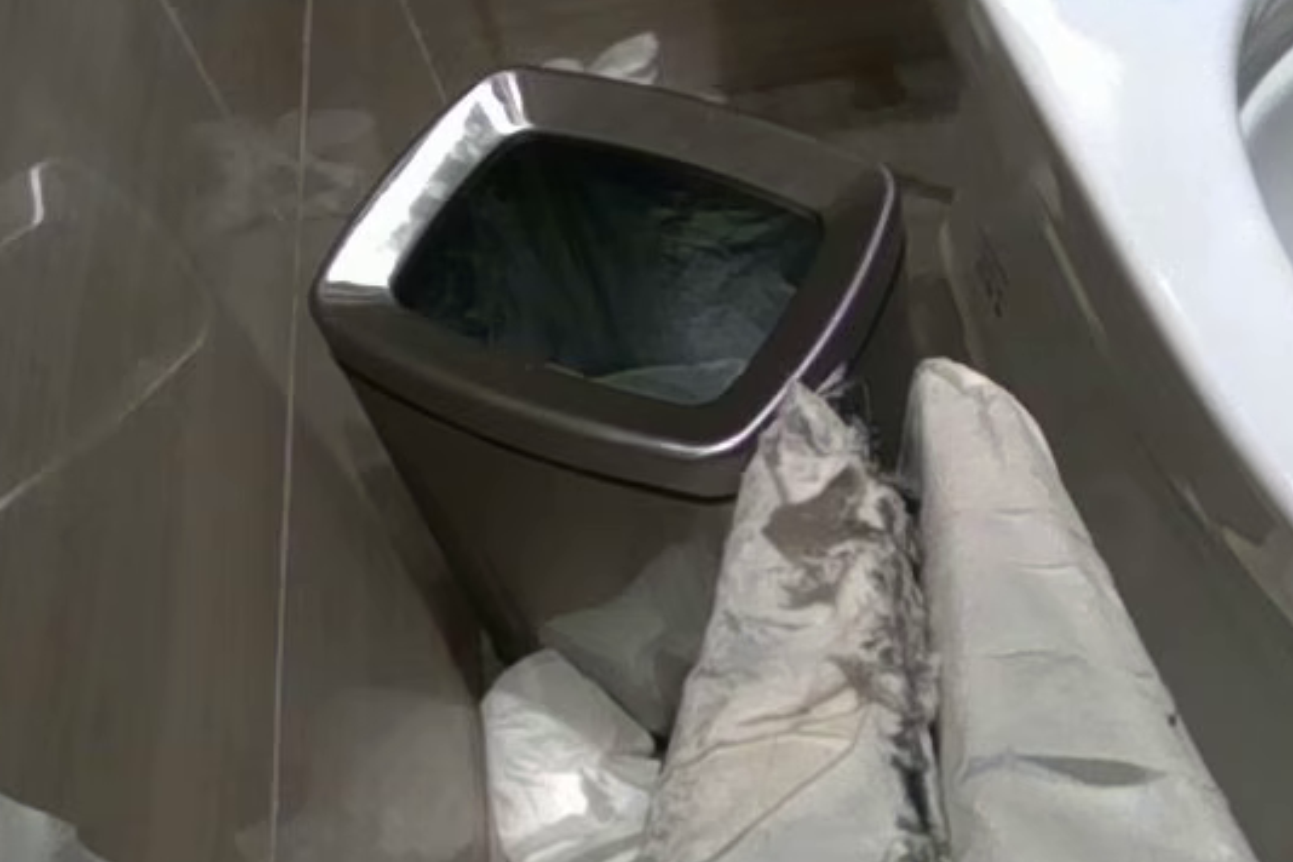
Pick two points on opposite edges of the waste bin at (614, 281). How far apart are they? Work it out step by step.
Actual span ~ 24.0 cm
Endpoints: (454, 569), (713, 104)
Span in the image = sqrt((713 - 454)**2 + (569 - 104)**2) = 532 px
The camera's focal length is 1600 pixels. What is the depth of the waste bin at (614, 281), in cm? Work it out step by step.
Distance from the camera = focal length * actual span / span in the image = 1600 * 24.0 / 532 = 72.2 cm
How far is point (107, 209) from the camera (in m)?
0.488
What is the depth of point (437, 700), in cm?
74.3
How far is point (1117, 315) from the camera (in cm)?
48.0
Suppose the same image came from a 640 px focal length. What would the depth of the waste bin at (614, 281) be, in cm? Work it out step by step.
Distance from the camera = focal length * actual span / span in the image = 640 * 24.0 / 532 = 28.9 cm
